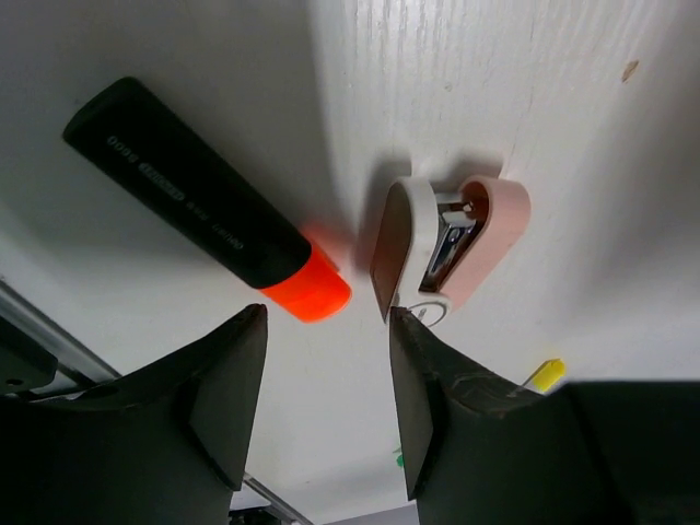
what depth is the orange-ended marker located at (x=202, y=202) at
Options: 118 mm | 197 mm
118 mm

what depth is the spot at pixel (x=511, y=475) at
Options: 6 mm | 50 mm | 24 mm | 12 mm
50 mm

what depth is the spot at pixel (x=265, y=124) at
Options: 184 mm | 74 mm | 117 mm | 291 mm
117 mm

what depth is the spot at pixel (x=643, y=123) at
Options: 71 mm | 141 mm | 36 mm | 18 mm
141 mm

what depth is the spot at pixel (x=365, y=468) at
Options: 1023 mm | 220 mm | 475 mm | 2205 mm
475 mm

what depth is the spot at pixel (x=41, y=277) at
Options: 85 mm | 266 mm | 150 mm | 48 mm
150 mm

